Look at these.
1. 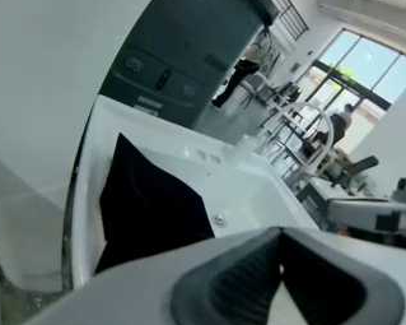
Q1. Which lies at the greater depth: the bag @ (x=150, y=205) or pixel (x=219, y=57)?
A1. Pixel (x=219, y=57), it's more distant.

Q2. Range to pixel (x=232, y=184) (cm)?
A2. Close to 72.8 cm.

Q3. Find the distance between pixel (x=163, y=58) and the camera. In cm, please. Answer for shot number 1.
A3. It's roughly 65.3 cm from the lens.

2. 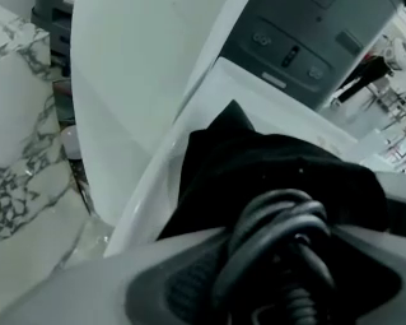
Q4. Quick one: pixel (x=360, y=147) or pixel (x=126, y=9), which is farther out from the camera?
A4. Pixel (x=360, y=147).

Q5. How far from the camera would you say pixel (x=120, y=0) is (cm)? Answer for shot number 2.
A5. The depth is 21.2 cm.

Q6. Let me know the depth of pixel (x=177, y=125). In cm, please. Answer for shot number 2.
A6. The camera is 27.4 cm from pixel (x=177, y=125).

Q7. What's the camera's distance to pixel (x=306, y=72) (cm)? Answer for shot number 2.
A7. Its depth is about 56.2 cm.

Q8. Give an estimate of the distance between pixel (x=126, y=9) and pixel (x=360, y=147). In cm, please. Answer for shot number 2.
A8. It's about 58.3 cm.

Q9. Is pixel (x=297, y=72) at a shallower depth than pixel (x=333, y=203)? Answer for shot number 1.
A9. No.

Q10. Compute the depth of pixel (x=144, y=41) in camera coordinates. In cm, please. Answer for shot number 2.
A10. I'd estimate 24.7 cm.

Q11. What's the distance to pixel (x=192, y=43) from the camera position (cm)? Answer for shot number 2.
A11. Around 23.0 cm.

